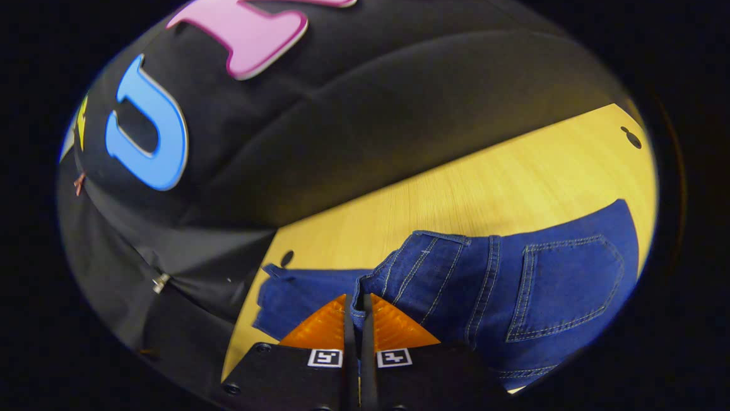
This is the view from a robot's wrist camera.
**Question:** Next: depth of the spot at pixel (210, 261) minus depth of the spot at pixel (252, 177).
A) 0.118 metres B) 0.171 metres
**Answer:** B

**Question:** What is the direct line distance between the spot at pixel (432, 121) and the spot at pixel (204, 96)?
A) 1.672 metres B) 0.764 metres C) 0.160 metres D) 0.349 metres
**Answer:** D

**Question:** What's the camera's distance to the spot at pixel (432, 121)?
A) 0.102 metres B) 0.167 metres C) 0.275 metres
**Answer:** C

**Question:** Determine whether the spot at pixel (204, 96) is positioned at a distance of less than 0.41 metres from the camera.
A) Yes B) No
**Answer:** A

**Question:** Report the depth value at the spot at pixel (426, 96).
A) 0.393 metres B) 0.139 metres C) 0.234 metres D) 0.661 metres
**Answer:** C

